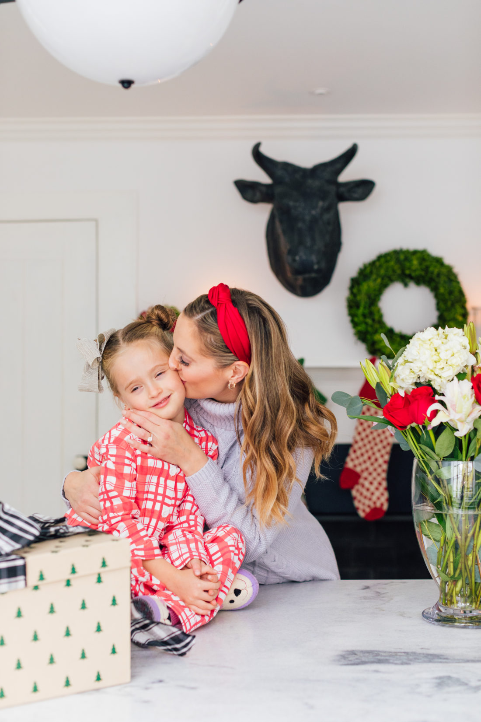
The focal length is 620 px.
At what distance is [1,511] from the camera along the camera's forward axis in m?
0.79

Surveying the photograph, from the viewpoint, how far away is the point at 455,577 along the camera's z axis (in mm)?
997

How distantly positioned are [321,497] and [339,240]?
4.35ft

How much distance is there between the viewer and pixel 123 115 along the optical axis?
326 cm

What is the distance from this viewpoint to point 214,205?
3352 millimetres

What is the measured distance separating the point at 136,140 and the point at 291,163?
85cm

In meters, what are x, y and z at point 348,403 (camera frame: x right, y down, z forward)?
(0.18, 0.07, 1.06)

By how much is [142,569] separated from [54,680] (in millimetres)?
262

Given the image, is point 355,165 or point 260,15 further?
point 355,165

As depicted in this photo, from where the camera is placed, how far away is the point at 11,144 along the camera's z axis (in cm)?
338

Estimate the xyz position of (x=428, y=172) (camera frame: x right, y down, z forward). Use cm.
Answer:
(102, -102, 337)

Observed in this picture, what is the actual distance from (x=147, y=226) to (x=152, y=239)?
0.08 m

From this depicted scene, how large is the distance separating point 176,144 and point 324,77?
2.96 ft

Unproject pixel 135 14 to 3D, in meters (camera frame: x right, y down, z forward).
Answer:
(-0.13, -0.44, 0.79)

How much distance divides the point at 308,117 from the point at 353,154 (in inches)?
15.9

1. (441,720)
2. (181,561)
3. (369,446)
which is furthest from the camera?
(369,446)

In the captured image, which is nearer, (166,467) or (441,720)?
(441,720)

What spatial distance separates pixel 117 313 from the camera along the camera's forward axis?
3354 millimetres

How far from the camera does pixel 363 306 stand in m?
3.16

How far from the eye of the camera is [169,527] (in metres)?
1.15

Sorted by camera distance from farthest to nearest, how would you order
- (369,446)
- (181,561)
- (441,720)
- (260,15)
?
(369,446) > (260,15) > (181,561) > (441,720)

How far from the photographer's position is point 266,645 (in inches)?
35.8

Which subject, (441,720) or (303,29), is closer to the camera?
(441,720)
